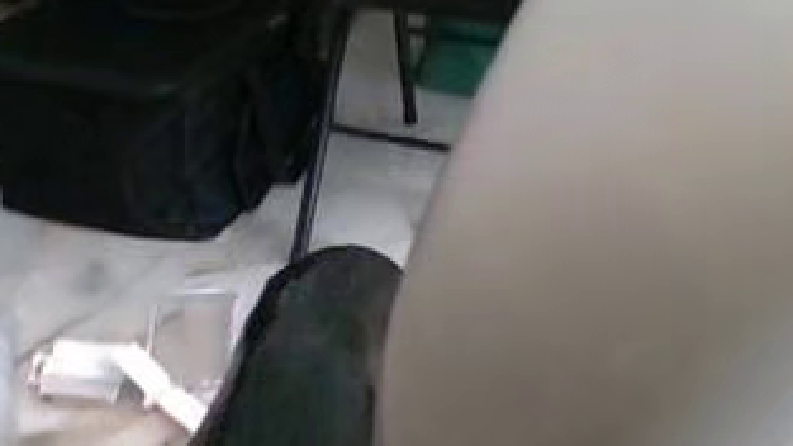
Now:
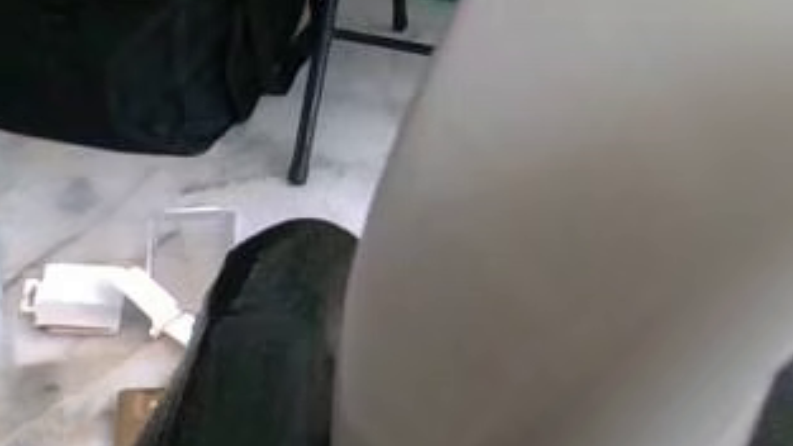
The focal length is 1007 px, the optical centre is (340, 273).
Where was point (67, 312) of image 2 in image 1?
[69, 384]
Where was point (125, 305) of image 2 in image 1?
[123, 379]
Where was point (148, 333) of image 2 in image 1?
[141, 405]
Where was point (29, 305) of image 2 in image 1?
[35, 377]
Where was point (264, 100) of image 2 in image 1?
[275, 189]
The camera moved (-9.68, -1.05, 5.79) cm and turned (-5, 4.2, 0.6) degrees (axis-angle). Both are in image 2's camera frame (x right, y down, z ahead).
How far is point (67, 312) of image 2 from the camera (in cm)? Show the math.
Match in image 1: (69, 384)
Lens distortion: small
Without the rotation = (69, 384) rotated by (5, -4.2, -0.6) degrees = (-9, 300)
Parallax in x = -9 - 67 = -76 px
Pixels from centre = -9 - 340 = -349 px
Depth = (focal length * move right - pixels from centre * move ahead) / parallax = (1007 * (-9.68) - (-349) * 5.79) / (-76) = (-9747.76 - (-2020.71)) / (-76) = -7727.05 / (-76) = 101.7 cm
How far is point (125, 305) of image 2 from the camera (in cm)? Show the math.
Match in image 1: (123, 379)
Lens distortion: small
Without the rotation = (123, 379) rotated by (5, -4.2, -0.6) degrees = (46, 295)
Parallax in x = 46 - 125 = -79 px
Pixels from centre = 46 - 340 = -294 px
Depth = (focal length * move right - pixels from centre * move ahead) / parallax = (1007 * (-9.68) - (-294) * 5.79) / (-79) = (-9747.76 - (-1702.26)) / (-79) = -8045.5 / (-79) = 101.8 cm
